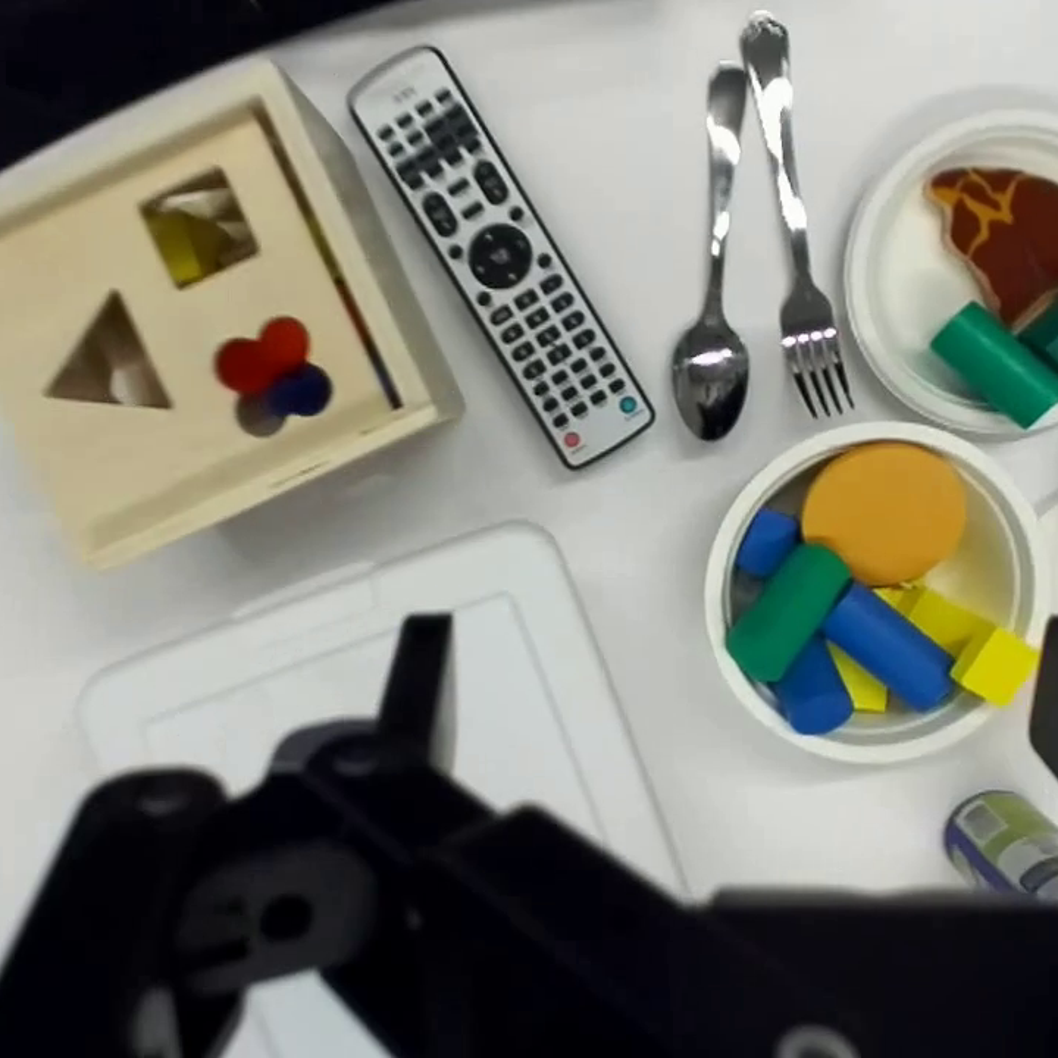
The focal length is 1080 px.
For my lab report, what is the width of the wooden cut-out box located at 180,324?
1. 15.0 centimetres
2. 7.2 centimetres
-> 1
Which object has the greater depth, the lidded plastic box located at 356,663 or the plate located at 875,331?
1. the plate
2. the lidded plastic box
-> 1
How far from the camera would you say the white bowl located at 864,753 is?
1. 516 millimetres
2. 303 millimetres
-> 1
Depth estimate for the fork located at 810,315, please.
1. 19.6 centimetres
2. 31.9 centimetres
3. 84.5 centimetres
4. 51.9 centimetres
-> 4
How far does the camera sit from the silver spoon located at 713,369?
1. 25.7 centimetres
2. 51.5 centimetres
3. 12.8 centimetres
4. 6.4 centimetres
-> 2
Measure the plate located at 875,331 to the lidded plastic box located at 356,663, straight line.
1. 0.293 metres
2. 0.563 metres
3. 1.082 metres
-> 1
